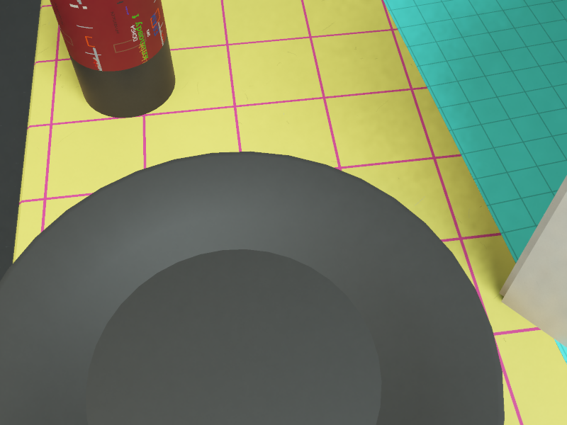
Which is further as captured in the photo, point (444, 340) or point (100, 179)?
point (100, 179)

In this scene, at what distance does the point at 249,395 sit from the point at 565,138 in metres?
0.248

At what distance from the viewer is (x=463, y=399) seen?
0.302 metres

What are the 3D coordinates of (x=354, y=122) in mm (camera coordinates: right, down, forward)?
(44, -56, 419)

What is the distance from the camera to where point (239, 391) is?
0.319 metres

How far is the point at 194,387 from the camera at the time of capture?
1.049 ft

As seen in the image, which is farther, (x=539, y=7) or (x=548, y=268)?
(x=539, y=7)

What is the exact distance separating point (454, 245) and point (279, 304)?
103 millimetres

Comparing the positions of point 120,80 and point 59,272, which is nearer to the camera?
point 59,272

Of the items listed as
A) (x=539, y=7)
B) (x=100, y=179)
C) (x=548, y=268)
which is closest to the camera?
(x=548, y=268)

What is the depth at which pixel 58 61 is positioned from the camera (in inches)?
17.68

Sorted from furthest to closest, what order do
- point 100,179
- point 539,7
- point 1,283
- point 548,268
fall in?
point 539,7
point 100,179
point 1,283
point 548,268

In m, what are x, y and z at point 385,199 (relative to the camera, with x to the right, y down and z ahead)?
(0.054, -0.007, 0.357)

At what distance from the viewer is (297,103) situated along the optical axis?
42.8cm

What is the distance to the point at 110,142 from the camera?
1.345ft

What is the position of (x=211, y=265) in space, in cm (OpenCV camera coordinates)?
(-3.8, 2.8, 35.7)

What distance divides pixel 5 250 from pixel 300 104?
902 mm

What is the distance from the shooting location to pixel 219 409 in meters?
0.314

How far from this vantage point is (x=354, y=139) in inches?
16.19

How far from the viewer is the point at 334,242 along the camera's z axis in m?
0.358

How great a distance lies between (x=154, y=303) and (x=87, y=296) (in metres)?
0.034

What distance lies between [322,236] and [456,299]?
0.077m

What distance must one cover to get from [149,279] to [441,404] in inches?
6.24
